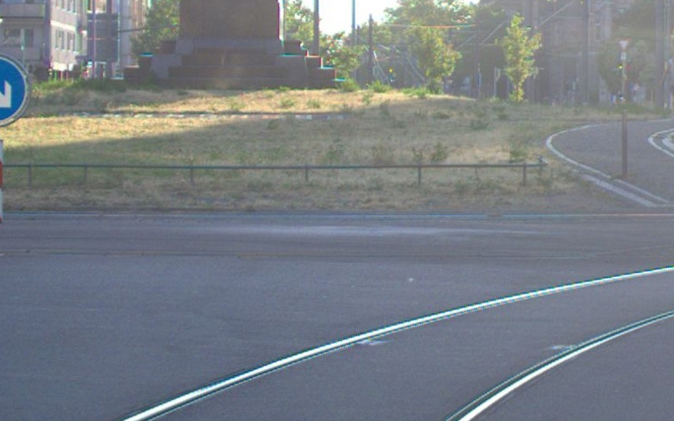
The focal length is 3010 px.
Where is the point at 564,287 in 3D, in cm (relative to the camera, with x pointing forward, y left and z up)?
(2374, -180, -61)

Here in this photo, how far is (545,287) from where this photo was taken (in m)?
23.8

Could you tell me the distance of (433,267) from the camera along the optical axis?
2549 centimetres

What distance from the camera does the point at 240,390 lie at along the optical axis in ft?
51.1

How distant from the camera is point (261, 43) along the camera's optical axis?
77.4 m

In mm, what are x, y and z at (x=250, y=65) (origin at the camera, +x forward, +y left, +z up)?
(76526, 2195, 3672)

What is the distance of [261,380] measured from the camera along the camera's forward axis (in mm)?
16087

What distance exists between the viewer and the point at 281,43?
78176 mm

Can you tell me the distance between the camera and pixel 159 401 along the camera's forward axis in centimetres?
1486

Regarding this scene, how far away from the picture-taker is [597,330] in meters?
19.4

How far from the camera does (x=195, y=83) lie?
7664cm

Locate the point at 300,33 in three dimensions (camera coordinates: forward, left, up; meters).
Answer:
(78.20, 0.95, 4.57)
